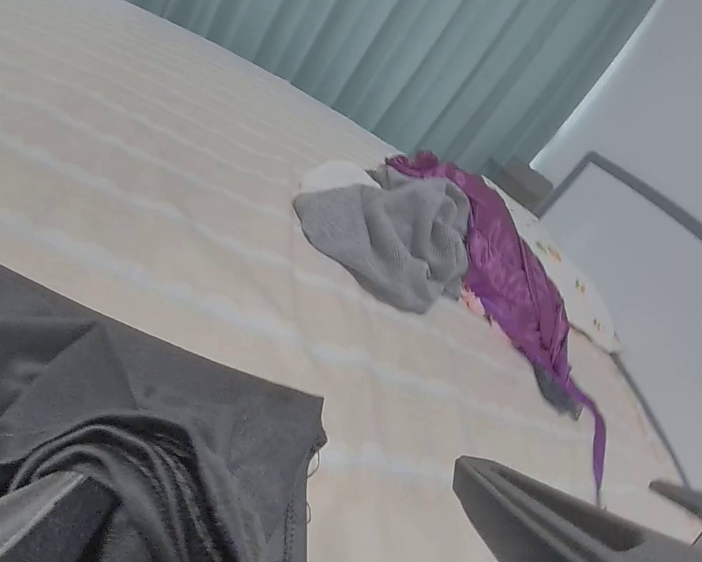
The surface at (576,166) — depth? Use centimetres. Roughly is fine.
approx. 139 cm
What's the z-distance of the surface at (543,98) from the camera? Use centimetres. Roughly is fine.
approx. 151 cm
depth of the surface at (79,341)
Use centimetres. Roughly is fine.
approx. 13 cm
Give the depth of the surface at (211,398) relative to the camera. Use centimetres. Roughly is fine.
approx. 17 cm
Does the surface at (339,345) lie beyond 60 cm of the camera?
no
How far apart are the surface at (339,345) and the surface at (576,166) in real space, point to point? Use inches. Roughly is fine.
approx. 60 in
